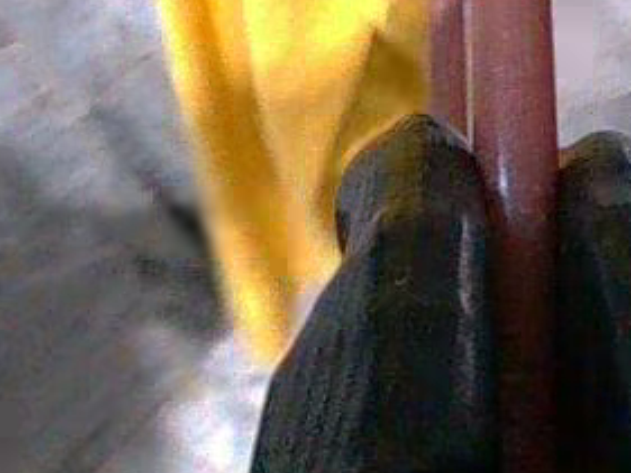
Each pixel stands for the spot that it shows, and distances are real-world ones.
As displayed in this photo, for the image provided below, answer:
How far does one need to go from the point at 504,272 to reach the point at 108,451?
0.819 metres

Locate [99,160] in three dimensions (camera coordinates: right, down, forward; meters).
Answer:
(-0.208, -0.077, 0.931)

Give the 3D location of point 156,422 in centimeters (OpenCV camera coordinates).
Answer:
(-13.8, 16.3, 86.2)

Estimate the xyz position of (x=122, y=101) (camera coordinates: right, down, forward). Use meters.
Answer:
(-0.192, -0.137, 0.948)

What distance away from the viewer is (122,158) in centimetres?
93.2

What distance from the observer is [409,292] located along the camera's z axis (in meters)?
0.066

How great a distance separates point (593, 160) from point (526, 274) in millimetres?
13

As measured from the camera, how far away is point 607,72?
0.962m

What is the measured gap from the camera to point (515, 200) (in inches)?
3.12

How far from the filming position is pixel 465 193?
76 millimetres

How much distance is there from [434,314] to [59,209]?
889 millimetres

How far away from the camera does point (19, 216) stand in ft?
2.995

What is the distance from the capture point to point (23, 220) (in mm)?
912

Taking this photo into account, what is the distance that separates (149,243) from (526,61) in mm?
844

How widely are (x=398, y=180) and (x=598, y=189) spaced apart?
1.7 centimetres

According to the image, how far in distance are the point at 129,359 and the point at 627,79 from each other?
1.924 feet

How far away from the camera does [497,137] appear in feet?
0.268

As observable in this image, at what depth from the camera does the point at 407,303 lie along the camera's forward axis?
0.066m
